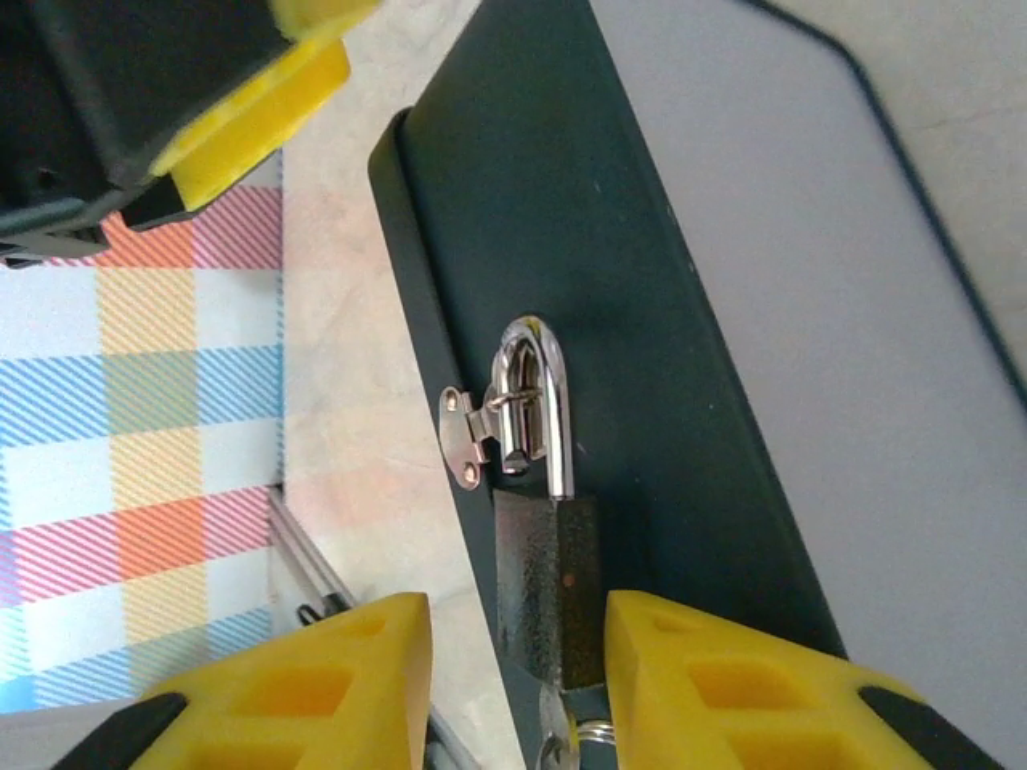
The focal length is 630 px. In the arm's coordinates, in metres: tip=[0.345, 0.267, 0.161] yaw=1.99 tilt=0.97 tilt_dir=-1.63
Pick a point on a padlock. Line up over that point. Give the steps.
Padlock: at (548, 576)
Going straight down, the gripper lands at: (541, 615)
Offset right in the image ≈ 0.001 m
Offset up in the image ≈ 0.006 m
Image right, in the arm's axes = (cos(yaw), sin(yaw)) = (cos(1.99), sin(1.99)) = (-0.407, 0.913)
Image up, in the arm's axes = (-sin(yaw), cos(yaw)) = (-0.913, -0.407)
Move = offset right × image right + offset up × image up = 0.001 × (-0.407, 0.913) + 0.006 × (-0.913, -0.407) = (-0.006, -0.002) m
New position = tip + move = (0.345, 0.267) + (-0.006, -0.002) = (0.339, 0.265) m
Length of the move = √((-0.006)² + (-0.002)²) = 0.006 m
Lined up before moving (within 0.02 m)? 0.006 < 0.02, so yes
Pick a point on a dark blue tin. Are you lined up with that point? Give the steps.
Dark blue tin: at (642, 243)
Going straight down, the gripper lands at: (541, 615)
Offset right in the image ≈ 0.006 m
Offset up in the image ≈ 0.056 m
Image right, in the arm's axes = (cos(yaw), sin(yaw)) = (cos(1.99), sin(1.99)) = (-0.407, 0.913)
Image up, in the arm's axes = (-sin(yaw), cos(yaw)) = (-0.913, -0.407)
Move = offset right × image right + offset up × image up = 0.006 × (-0.407, 0.913) + 0.056 × (-0.913, -0.407) = (-0.054, -0.017) m
New position = tip + move = (0.345, 0.267) + (-0.054, -0.017) = (0.291, 0.250) m
Length of the move = √((-0.054)² + (-0.017)²) = 0.057 m
Lined up (within 0.02 m)? 0.057 ≥ 0.02, so no
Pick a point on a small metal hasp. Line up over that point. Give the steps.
Small metal hasp: at (470, 433)
Going straight down, the gripper lands at: (541, 615)
Offset right in the image ≈ -0.037 m
Offset up in the image ≈ 0.023 m
Image right, in the arm's axes = (cos(yaw), sin(yaw)) = (cos(1.99), sin(1.99)) = (-0.407, 0.913)
Image up, in the arm's axes = (-sin(yaw), cos(yaw)) = (-0.913, -0.407)
Move = offset right × image right + offset up × image up = -0.037 × (-0.407, 0.913) + 0.023 × (-0.913, -0.407) = (-0.006, -0.043) m
New position = tip + move = (0.345, 0.267) + (-0.006, -0.043) = (0.339, 0.224) m
Length of the move = √((-0.006)² + (-0.043)²) = 0.043 m
Lined up before moving (within 0.02 m)? 0.043 ≥ 0.02, so no
